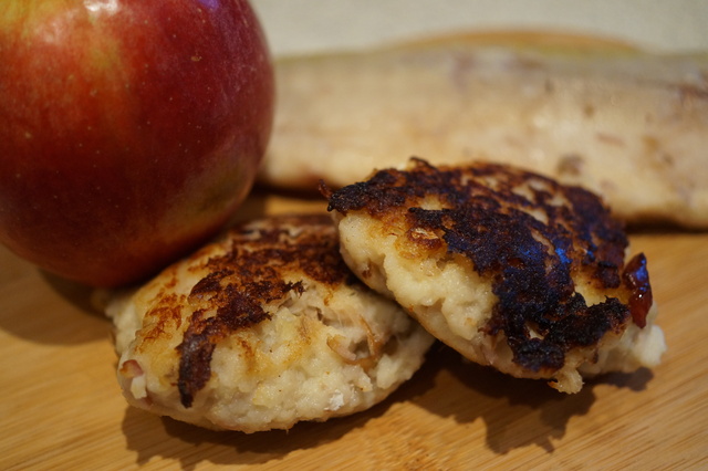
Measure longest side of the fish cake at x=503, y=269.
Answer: 8.2 centimetres
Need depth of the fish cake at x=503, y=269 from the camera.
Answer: 20.2 centimetres
